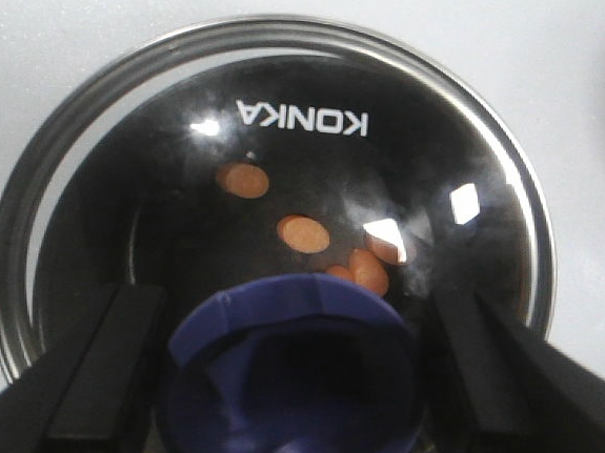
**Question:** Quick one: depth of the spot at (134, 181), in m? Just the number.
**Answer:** 0.207

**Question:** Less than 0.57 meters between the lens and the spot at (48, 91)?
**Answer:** yes

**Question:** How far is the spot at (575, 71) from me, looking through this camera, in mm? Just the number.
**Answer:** 268

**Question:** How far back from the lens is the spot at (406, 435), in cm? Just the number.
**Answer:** 10.8

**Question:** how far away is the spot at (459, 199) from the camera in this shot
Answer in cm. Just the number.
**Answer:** 21.2

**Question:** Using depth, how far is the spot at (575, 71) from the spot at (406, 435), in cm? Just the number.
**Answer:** 23.4

